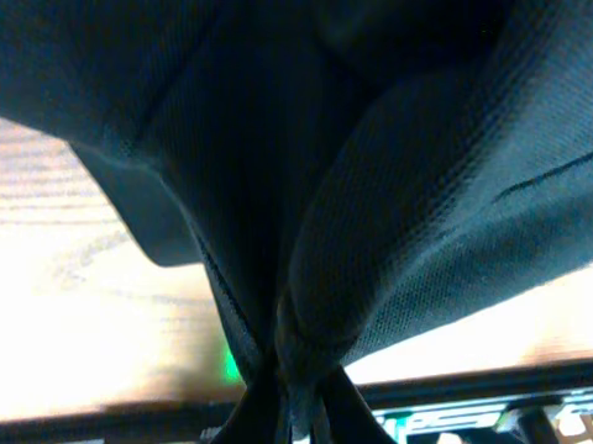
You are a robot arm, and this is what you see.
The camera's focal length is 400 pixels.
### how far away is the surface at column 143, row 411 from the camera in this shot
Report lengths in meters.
0.327 m.

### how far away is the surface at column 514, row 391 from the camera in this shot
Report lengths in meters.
0.313 m.

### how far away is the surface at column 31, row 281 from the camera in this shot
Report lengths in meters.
0.208 m.

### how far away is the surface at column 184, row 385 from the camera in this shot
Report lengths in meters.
0.301 m.

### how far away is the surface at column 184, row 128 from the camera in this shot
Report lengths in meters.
0.136 m.

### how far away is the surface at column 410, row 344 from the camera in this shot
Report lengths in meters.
0.281 m.

